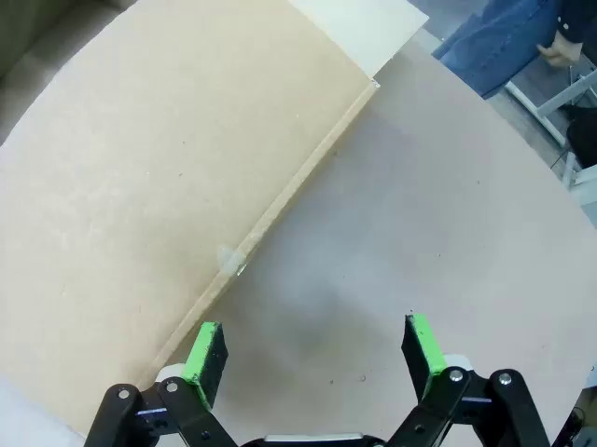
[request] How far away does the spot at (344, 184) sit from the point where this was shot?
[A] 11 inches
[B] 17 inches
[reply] A
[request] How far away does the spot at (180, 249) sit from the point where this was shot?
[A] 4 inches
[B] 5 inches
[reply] B
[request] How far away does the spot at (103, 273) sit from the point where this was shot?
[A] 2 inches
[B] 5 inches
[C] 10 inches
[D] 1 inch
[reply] B
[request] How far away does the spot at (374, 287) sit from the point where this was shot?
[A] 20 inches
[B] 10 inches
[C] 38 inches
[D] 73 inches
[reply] B
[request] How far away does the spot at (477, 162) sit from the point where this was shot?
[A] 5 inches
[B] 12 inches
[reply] B
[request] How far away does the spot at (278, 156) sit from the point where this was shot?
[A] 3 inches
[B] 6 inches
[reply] B
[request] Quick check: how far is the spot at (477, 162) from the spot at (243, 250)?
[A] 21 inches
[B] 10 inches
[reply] B
